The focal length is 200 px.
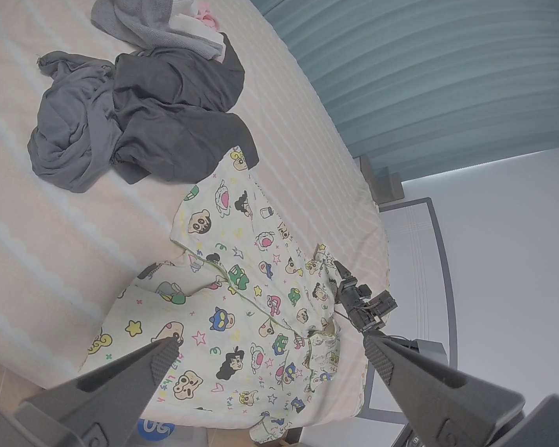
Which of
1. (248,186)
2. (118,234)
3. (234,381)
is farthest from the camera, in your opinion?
(248,186)

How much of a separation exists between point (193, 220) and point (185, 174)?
0.073m

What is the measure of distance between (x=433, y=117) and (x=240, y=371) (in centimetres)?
183.9

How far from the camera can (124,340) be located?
182 millimetres

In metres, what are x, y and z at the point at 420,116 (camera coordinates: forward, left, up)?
(1.241, -1.036, 0.802)

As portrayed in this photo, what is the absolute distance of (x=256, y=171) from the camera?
0.471 metres

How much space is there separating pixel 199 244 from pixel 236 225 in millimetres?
85

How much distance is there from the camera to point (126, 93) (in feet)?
0.626

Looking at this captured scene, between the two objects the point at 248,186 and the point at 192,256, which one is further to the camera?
the point at 248,186

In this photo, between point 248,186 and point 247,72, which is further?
point 247,72

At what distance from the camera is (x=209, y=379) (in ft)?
0.825

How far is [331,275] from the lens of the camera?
62.4 centimetres

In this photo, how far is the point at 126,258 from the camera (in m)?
0.216

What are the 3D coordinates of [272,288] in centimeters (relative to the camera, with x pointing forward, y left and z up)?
(41.6, 1.4, -13.8)

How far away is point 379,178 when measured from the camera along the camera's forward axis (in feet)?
5.707

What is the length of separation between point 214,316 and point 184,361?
3.23 inches

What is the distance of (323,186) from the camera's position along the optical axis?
0.779 meters

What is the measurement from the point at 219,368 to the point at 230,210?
0.274 metres

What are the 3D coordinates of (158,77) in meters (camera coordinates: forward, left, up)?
(0.225, 0.166, 0.210)

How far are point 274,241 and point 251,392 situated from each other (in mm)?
317

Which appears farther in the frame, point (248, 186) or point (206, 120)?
point (248, 186)

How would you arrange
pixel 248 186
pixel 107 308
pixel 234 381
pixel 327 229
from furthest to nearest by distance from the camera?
pixel 327 229 > pixel 248 186 > pixel 234 381 > pixel 107 308

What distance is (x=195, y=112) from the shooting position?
0.281 meters
